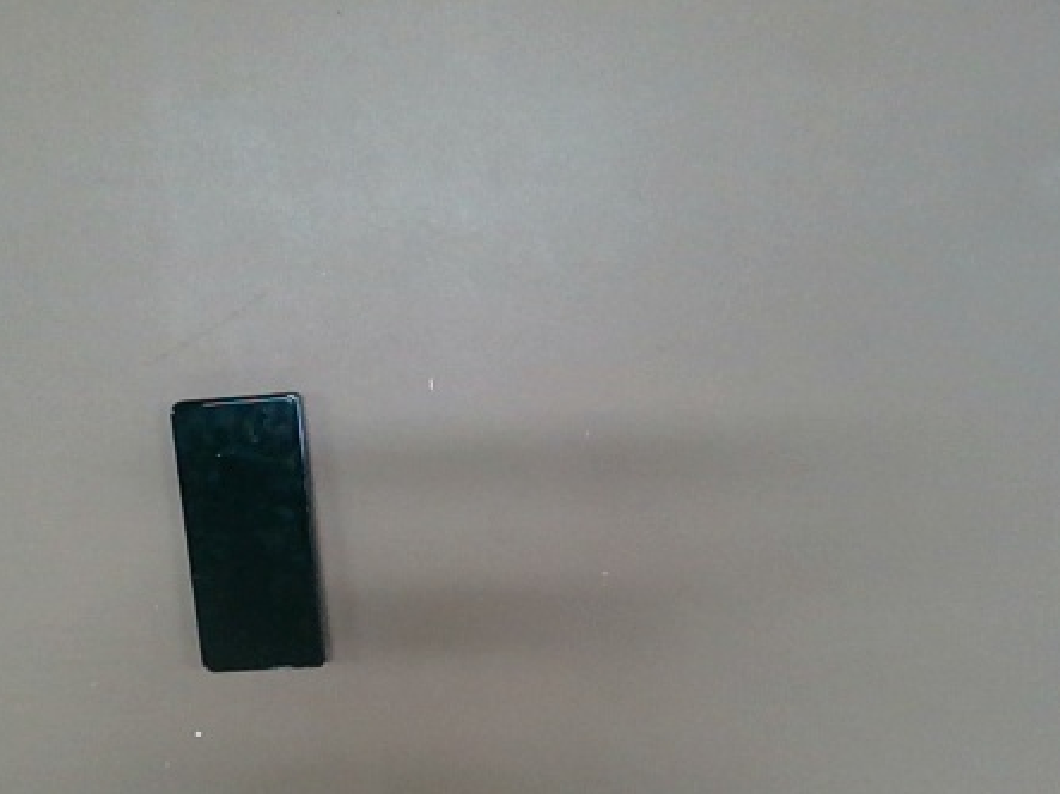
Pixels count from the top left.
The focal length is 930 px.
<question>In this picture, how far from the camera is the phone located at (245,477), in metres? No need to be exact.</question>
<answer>The phone located at (245,477) sits about 0.51 metres away.</answer>
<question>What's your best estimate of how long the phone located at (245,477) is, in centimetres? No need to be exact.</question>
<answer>close to 16 centimetres</answer>
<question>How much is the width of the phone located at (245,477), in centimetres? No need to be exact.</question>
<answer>7 centimetres, roughly.</answer>
